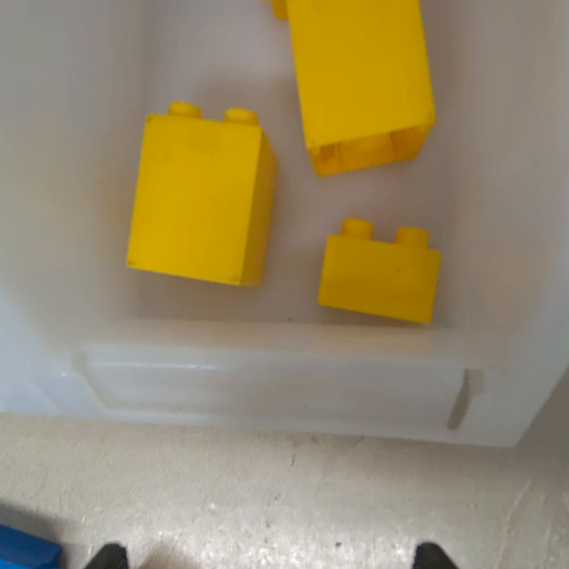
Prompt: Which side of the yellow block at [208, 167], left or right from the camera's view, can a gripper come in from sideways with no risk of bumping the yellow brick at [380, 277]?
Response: Left.

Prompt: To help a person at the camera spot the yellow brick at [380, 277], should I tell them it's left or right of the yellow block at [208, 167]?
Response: Right.

